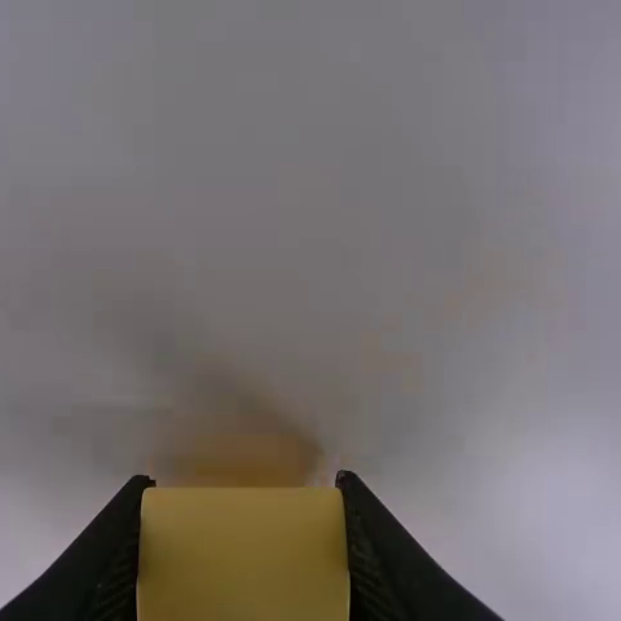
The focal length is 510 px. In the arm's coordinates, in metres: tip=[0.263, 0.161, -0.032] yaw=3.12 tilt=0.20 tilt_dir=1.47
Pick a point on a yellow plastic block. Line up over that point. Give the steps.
Yellow plastic block: pixel (242, 558)
Going straight down, the gripper lands at: (242, 502)
Offset right in the image ≈ 0.001 m
Offset up in the image ≈ 0.007 m (measured in the arm's xy plane; from this camera angle, the point appears below the landing spot)
Image right, in the arm's axes = (cos(yaw), sin(yaw)) = (cos(3.12), sin(3.12)) = (-1.000, 0.022)
Image up, in the arm's axes = (-sin(yaw), cos(yaw)) = (-0.022, -1.000)
Move = offset right × image right + offset up × image up = 0.001 × (-1.000, 0.022) + 0.007 × (-0.022, -1.000) = (-0.001, -0.007) m
Target = tip + move = (0.263, 0.161) + (-0.001, -0.007) = (0.262, 0.154) m
Length of the move = √((-0.001)² + (-0.007)²) = 0.007 m
Lined up before the move (within 0.02 m)? 0.007 < 0.02, so yes
